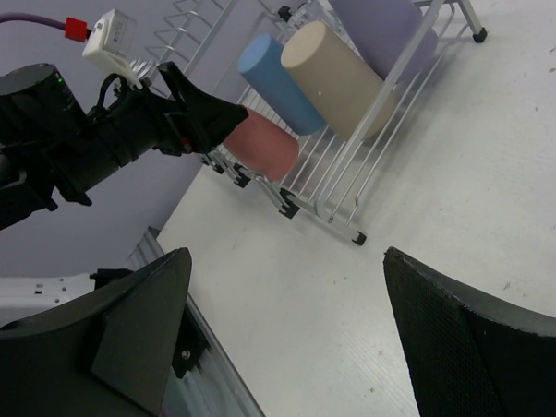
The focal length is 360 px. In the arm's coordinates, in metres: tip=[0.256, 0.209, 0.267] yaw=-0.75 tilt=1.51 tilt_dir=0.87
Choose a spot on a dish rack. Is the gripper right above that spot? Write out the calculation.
Dish rack: at (325, 184)
Spot straight below the gripper: (482, 352)
Offset right in the picture ≈ -0.078 m
Offset up in the picture ≈ 0.162 m
Picture right, in the arm's axes = (cos(yaw), sin(yaw)) = (cos(-0.75), sin(-0.75)) = (0.732, -0.682)
Picture up, in the arm's axes = (-sin(yaw), cos(yaw)) = (0.682, 0.732)
Move = offset right × picture right + offset up × picture up = -0.078 × (0.732, -0.682) + 0.162 × (0.682, 0.732) = (0.053, 0.172) m
New position = tip + move = (0.256, 0.209) + (0.053, 0.172) = (0.309, 0.381) m
Length of the move = √(0.053² + 0.172²) = 0.180 m
Lined up (within 0.02 m)? 0.180 ≥ 0.02, so no
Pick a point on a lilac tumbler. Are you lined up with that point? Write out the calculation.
Lilac tumbler: at (380, 19)
Spot straight below the gripper: (482, 352)
Offset right in the picture ≈ 0.031 m, after correcting for the viewing angle (in raw pixels, the point is left of the landing spot)
Offset up in the picture ≈ 0.305 m
Picture right, in the arm's axes = (cos(yaw), sin(yaw)) = (cos(-0.75), sin(-0.75)) = (0.732, -0.682)
Picture up, in the arm's axes = (-sin(yaw), cos(yaw)) = (0.682, 0.732)
Move = offset right × picture right + offset up × picture up = 0.031 × (0.732, -0.682) + 0.305 × (0.682, 0.732) = (0.231, 0.202) m
New position = tip + move = (0.256, 0.209) + (0.231, 0.202) = (0.487, 0.411) m
Length of the move = √(0.231² + 0.202²) = 0.307 m
Lined up (within 0.02 m)? 0.307 ≥ 0.02, so no
